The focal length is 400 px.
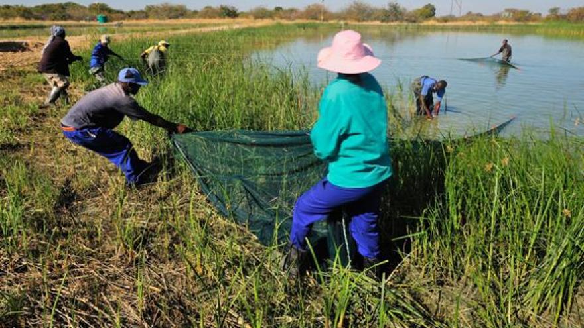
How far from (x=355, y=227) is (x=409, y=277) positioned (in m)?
0.49

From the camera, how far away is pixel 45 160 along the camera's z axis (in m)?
4.12

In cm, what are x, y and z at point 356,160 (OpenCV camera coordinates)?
(33, -2, 204)

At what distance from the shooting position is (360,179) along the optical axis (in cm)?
205

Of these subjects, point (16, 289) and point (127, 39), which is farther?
point (127, 39)

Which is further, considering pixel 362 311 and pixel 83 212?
pixel 83 212

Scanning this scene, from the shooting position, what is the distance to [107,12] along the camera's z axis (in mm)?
62281

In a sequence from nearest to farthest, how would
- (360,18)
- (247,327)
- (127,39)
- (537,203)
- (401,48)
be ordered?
(247,327), (537,203), (127,39), (401,48), (360,18)

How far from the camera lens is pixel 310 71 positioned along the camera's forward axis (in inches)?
456

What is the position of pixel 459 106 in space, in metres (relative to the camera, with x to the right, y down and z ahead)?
(3.88, -1.34, 9.23)

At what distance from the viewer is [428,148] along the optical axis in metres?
2.99

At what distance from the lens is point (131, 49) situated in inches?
377

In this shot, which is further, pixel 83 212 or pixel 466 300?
pixel 83 212

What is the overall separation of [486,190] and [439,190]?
1.15ft

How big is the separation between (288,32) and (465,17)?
150 ft

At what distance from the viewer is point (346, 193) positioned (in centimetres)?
209

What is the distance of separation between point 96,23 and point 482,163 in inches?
1791

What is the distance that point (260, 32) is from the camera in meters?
22.5

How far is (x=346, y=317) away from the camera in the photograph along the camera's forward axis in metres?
2.07

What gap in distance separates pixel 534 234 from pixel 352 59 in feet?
4.51

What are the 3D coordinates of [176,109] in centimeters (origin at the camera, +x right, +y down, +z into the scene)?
(-132, -63, 454)

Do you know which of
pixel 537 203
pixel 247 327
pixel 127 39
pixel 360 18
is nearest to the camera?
pixel 247 327

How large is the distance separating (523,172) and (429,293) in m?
0.99
